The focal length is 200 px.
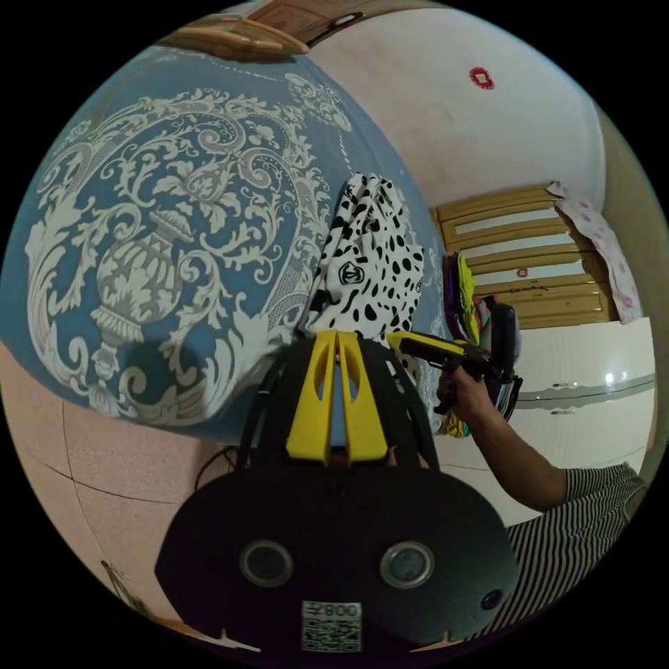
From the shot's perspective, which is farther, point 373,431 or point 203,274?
point 203,274

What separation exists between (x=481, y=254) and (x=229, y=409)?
199.9 centimetres

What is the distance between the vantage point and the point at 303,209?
8.38 inches

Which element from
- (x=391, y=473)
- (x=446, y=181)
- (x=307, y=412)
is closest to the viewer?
(x=391, y=473)

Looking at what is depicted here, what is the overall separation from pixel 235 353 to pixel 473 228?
2.119 meters

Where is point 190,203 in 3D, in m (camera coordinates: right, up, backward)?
(-0.128, 0.118, -0.114)

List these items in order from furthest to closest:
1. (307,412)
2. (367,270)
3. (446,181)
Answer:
(446,181) > (367,270) > (307,412)

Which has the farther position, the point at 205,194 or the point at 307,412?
the point at 205,194

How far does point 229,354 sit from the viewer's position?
143mm

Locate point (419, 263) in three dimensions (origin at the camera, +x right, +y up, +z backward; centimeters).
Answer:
(17.8, 16.7, -38.9)

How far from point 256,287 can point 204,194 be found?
105 mm

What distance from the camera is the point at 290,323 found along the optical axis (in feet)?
0.627

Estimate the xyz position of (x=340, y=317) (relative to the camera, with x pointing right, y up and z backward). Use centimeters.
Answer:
(0.2, 2.5, -21.3)

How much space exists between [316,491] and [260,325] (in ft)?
0.486

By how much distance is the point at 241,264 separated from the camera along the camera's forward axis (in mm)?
154

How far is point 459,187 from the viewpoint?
53.38 inches

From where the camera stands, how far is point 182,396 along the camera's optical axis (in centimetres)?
11.1

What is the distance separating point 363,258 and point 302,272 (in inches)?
3.43

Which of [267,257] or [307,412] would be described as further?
[267,257]

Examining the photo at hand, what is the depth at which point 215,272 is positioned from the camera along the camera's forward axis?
0.447 feet

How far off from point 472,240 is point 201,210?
203.3cm

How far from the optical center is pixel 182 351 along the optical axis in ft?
0.376

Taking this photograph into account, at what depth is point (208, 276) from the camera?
0.432 feet
